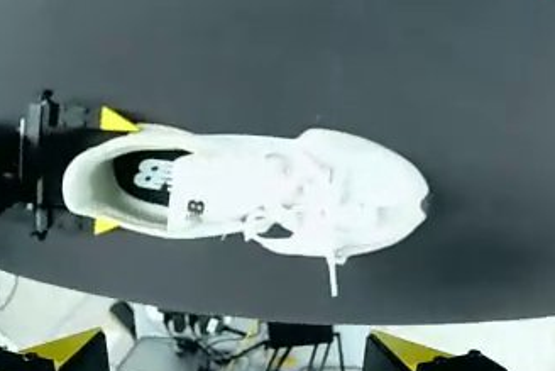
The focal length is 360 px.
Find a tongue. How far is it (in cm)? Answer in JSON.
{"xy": [214, 187], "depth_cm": 21.8}
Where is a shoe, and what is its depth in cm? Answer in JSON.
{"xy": [330, 195], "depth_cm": 23.7}
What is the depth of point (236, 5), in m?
0.30
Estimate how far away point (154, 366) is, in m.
1.00
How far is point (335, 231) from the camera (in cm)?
25.4
